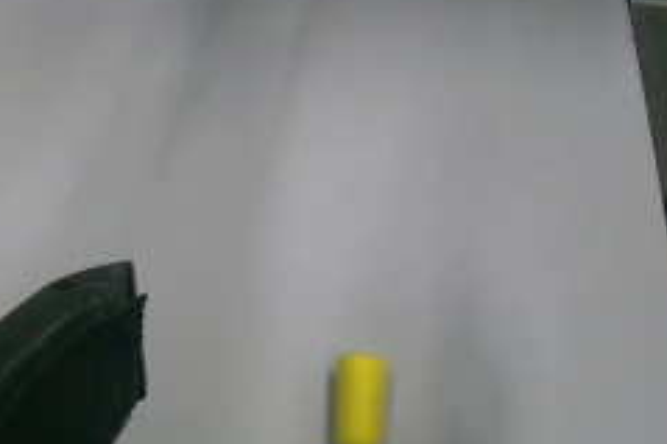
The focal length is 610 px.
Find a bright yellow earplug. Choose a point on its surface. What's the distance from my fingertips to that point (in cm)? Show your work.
Where the fingertips would meet: at (417, 289), depth: about 11.4 cm
Bright yellow earplug: at (358, 409), depth: about 14.9 cm
Ahead = object depth - fingertip depth = 14.9 - 11.4 = 3.5 cm
Right of the fingertips: about -1.1 cm
Down from the fingertips: about 3.2 cm
Straight-line distance = sqrt(ahead^2 + right^2 + down^2) = sqrt(3.5^2 + (-1.1)^2 + 3.2^2) = 4.9 cm
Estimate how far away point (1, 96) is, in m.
0.208
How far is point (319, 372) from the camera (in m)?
0.164
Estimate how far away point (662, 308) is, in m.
0.176
